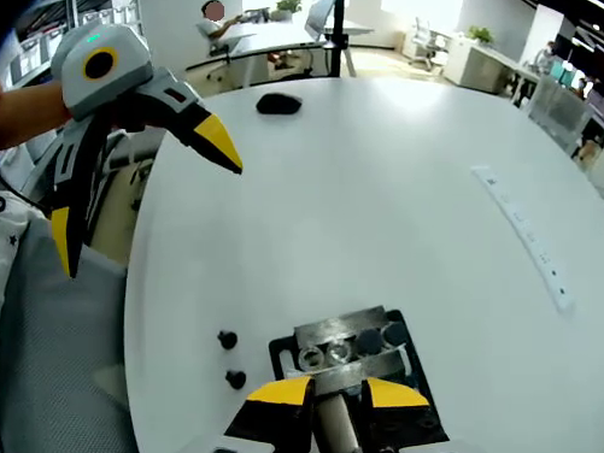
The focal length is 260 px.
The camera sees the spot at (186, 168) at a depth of 40 centimeters.
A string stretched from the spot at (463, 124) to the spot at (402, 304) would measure 50 centimeters.
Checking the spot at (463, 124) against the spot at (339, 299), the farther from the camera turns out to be the spot at (463, 124).
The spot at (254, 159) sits 40 centimeters from the camera.
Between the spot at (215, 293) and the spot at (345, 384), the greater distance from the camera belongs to the spot at (215, 293).
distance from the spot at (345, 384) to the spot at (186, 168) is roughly 40 centimeters
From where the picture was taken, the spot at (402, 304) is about 24 centimeters away.
